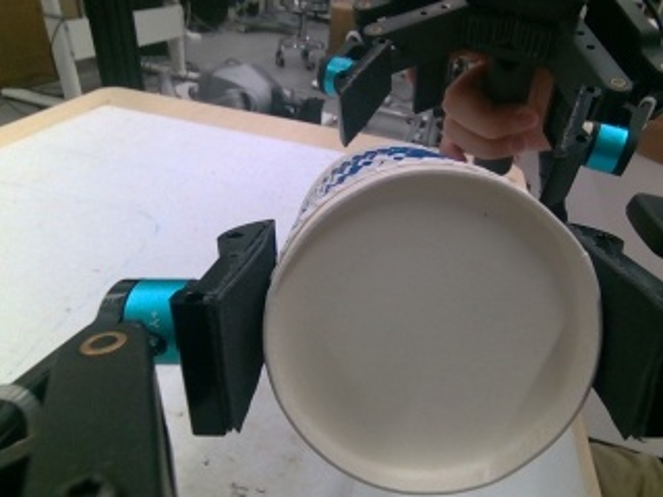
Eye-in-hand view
the depth at the spot at pixel [164, 319] (centimetres)?
=> 8.2
checking depth order, the spot at pixel [30, 203] or the spot at pixel [645, 353] nearer the camera?
=> spot at pixel [645, 353]
Quick check: how far is the spot at pixel [152, 54] from the spot at pixel [30, 203] (centimetres)?
=> 269.2
In this image, which is closer: the spot at pixel [152, 54] or the spot at pixel [85, 276]?
=> spot at pixel [85, 276]
distance camera the spot at pixel [21, 183]
(Unit: centimetres)
=> 40.2
Say the depth of the spot at pixel [139, 106]. (Unit: centimetres)
=> 59.6
